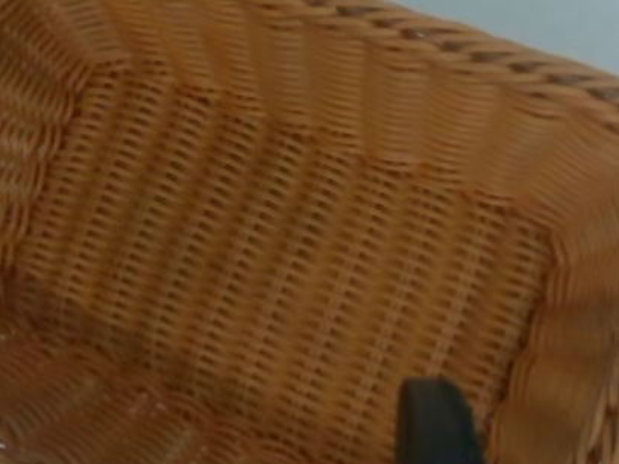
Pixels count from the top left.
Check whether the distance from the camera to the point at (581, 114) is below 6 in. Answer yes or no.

no

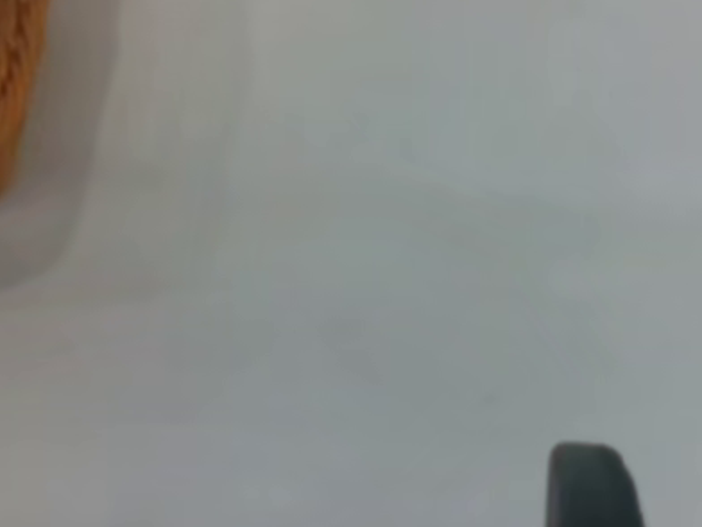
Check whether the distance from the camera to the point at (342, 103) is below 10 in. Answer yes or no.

no

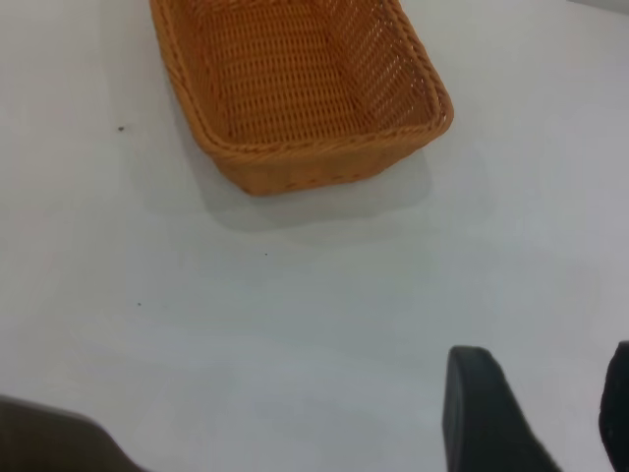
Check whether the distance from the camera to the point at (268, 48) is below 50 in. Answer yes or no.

yes

